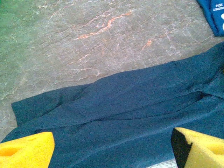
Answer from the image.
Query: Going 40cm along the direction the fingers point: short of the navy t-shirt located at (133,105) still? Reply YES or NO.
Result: NO
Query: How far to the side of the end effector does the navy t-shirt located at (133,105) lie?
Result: 4.5cm to the right.
